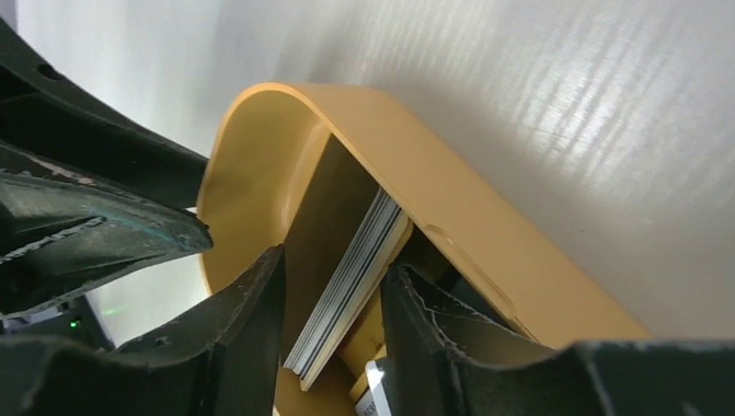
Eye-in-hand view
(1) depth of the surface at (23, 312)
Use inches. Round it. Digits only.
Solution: 6
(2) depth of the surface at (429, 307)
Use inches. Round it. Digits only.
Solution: 4
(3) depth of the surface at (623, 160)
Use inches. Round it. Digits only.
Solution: 5
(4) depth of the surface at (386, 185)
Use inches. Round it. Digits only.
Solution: 4
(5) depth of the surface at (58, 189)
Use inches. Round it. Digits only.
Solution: 5
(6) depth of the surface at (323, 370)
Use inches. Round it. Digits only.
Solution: 7
